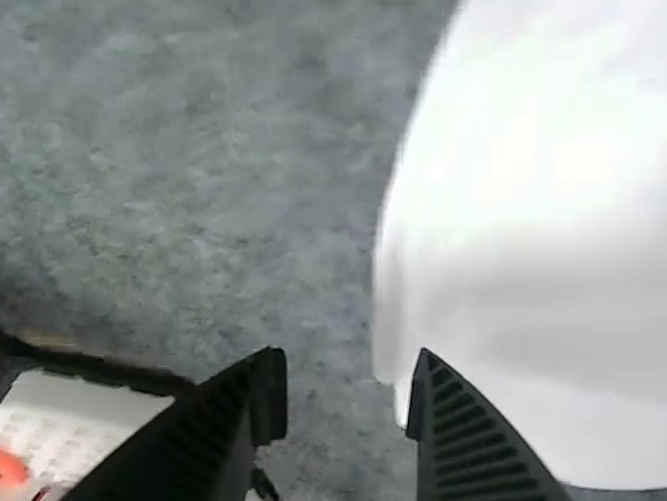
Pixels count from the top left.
**Question:** What is the depth value of the spot at 497,489?
a: 5.2 in b: 2.3 in c: 3.5 in
**Answer:** c

**Question:** Measure the straight-line distance from the spot at 517,202 to the spot at 343,104.
a: 2.8 in b: 1.7 in
**Answer:** b

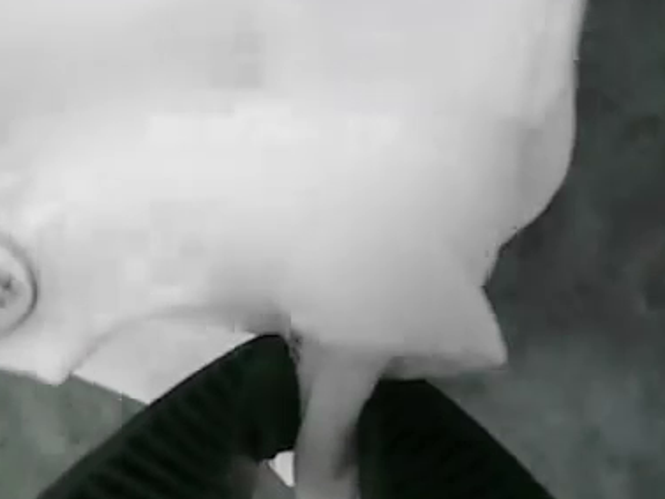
**Question:** What is the depth value of the spot at 161,89?
a: 9.4 in b: 13.8 in c: 6.4 in d: 4.4 in
**Answer:** d

**Question:** Measure the straight-line distance from the spot at 433,238 to the spot at 173,358.
a: 1.9 in b: 1.0 in
**Answer:** a

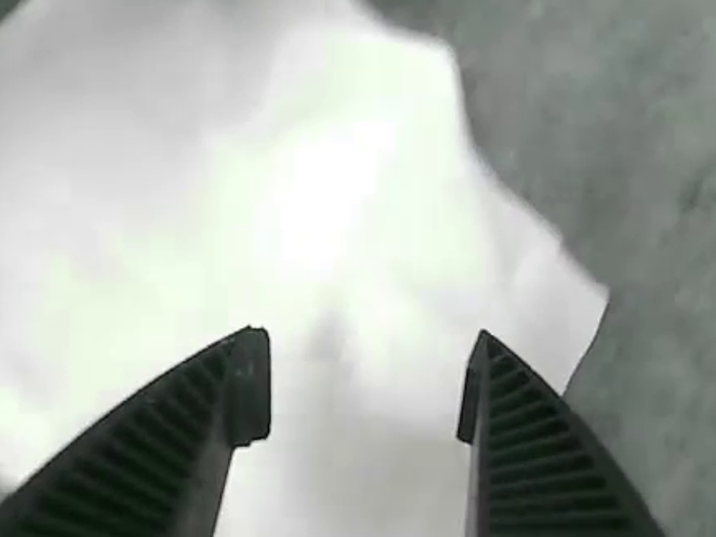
**Question:** What is the depth value of the spot at 595,81?
a: 9.1 in b: 17.3 in c: 33.0 in d: 4.8 in
**Answer:** a

**Question:** Measure the straight-line distance from the spot at 71,220 to the spot at 595,81.
a: 3.7 in b: 6.3 in
**Answer:** b

